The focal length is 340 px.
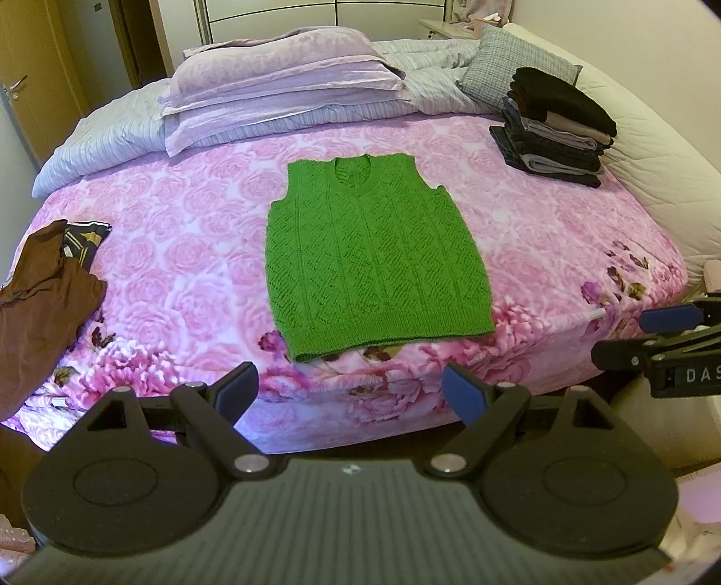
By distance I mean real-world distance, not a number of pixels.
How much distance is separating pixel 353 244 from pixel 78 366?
605 mm

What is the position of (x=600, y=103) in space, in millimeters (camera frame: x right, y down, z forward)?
(871, -646, 814)

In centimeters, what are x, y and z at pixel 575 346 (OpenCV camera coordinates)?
(47.8, 13.0, 60.3)

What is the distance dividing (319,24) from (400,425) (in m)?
2.292

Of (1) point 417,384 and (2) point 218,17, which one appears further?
(2) point 218,17

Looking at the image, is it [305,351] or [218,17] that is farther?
[218,17]

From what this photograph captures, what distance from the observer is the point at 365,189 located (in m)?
0.768

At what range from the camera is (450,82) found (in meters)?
0.994

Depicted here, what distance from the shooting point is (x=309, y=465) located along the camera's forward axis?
0.061 m

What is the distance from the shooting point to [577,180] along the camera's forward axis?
82.5 cm

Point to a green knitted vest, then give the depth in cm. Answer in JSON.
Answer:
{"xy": [374, 257], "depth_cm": 62.7}

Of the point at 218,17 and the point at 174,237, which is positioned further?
the point at 218,17

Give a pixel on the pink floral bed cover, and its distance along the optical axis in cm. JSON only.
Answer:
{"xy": [189, 252], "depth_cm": 67.3}

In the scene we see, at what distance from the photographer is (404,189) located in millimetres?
762

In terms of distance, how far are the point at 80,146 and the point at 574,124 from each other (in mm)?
1562

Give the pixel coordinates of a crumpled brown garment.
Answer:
(45,292)

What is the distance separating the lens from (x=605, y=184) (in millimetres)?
835

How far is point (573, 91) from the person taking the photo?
0.714 metres

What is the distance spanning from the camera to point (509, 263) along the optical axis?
2.111 feet

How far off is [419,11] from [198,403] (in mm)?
2583
